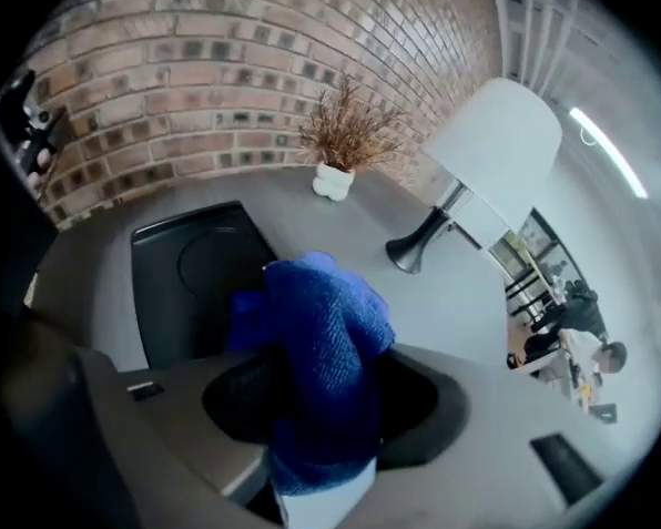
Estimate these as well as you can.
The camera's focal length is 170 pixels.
<question>camera to the cloth at <322, 326> distance pls</question>
<answer>About 2.9 inches</answer>
<question>Camera distance of pixel <469, 210>?</question>
<answer>About 91.8 inches</answer>
<question>Work out how far the cloth at <322, 326> is from pixel <469, 210>.</question>
<answer>About 136.0 inches</answer>
<question>Does the gap between the lens and pixel <338, 177> exceed 34 inches?</question>
<answer>Nope</answer>
<question>I want to know how far pixel <475, 342> is from pixel <476, 214>.</question>
<answer>About 123.7 inches</answer>
<question>Of pixel <266, 364> and pixel <403, 135>, which lies nearer to the camera?</question>
<answer>Pixel <266, 364></answer>
<question>Along the viewing direction, how far away is pixel <345, 338>?</question>
<answer>About 2.9 inches</answer>
